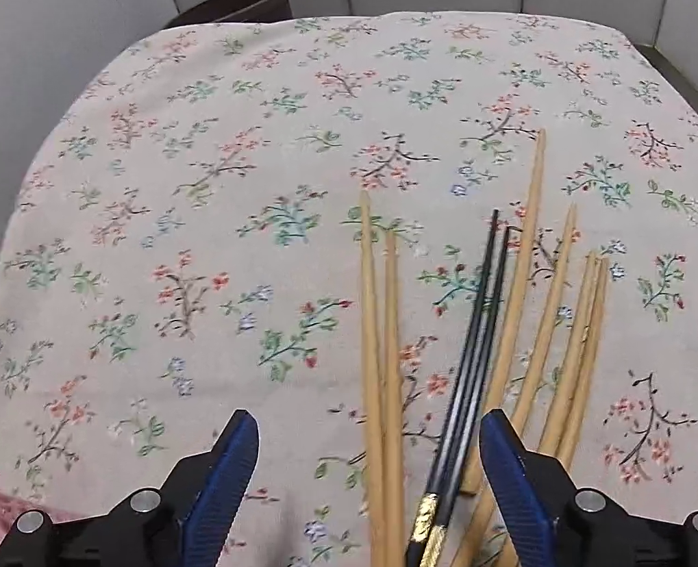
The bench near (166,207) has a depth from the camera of twenty-eight centimetres.
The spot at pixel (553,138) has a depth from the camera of twenty-six centimetres.
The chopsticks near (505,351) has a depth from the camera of eighteen centimetres.
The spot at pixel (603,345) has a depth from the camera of eighteen centimetres.
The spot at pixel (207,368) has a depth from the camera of twenty centimetres.
